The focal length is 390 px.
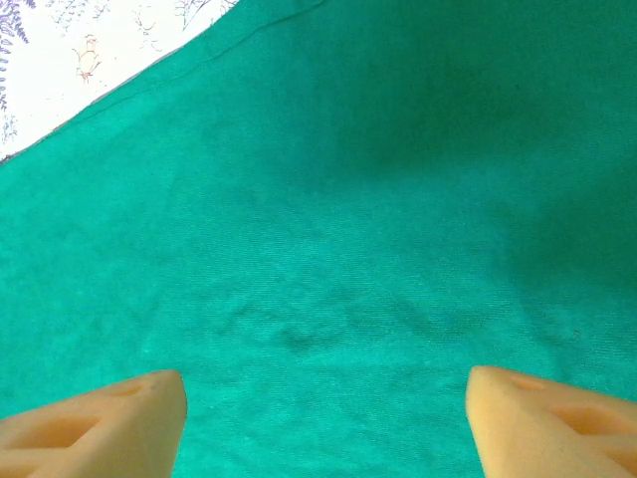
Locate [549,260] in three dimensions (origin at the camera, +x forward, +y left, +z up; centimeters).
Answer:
(11.5, -6.8, -0.6)

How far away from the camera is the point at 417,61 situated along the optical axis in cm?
12.4

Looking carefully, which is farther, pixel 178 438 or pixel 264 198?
pixel 264 198

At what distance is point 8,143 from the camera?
0.232m

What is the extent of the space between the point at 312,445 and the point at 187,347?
7.3cm

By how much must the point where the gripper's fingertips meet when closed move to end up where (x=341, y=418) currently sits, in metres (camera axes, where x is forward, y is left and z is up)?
(0.059, -0.007, -0.035)

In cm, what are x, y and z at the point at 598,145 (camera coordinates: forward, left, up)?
(10.6, -7.7, 2.6)

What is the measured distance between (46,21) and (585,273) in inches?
10.62

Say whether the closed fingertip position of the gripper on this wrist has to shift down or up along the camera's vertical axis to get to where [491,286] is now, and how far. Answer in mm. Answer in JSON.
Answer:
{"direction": "up", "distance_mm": 20}

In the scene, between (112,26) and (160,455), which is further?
(112,26)

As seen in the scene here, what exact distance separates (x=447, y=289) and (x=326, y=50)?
0.092 meters

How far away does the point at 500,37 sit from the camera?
113 mm

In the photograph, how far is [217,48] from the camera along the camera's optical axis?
6.12 inches

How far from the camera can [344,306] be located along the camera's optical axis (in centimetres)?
14.6

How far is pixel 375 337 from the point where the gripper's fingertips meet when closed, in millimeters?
53

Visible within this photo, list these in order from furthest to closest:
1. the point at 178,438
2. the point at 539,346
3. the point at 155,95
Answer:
1. the point at 155,95
2. the point at 539,346
3. the point at 178,438

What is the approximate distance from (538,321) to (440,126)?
0.068 metres

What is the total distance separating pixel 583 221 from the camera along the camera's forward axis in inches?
4.33

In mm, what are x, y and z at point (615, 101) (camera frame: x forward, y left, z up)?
(103, -79, 37)

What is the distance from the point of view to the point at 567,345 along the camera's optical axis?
0.116 m

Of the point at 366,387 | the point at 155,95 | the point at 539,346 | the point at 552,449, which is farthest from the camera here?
the point at 155,95

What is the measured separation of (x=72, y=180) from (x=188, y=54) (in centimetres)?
10.0

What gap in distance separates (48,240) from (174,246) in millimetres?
100

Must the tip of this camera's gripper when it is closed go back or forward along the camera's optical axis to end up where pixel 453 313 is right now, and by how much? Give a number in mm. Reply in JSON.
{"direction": "forward", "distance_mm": 36}

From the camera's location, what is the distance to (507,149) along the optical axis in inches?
4.57

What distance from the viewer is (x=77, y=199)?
8.12 inches

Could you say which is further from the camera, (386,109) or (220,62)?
(220,62)
